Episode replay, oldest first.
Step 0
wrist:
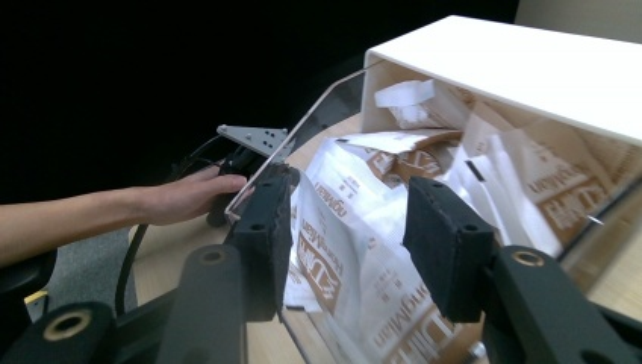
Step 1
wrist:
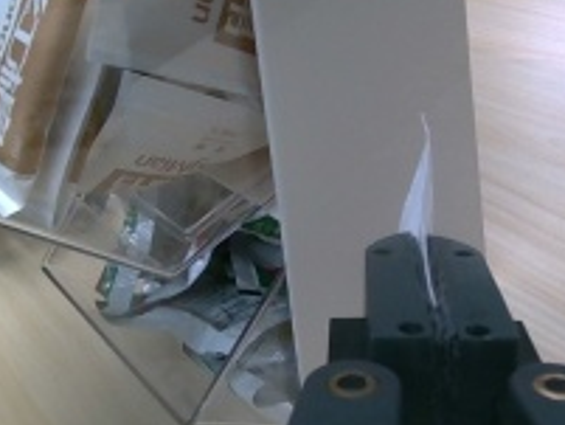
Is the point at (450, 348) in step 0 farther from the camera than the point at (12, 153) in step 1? nope
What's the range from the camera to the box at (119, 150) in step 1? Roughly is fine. ~16cm
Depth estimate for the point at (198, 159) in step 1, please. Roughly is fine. ~18cm
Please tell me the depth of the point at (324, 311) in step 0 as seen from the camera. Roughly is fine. ~14cm
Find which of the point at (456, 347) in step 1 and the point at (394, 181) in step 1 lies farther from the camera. the point at (394, 181) in step 1
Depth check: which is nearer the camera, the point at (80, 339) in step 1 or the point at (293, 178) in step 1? the point at (293, 178) in step 1
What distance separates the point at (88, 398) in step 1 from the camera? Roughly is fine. ~33cm
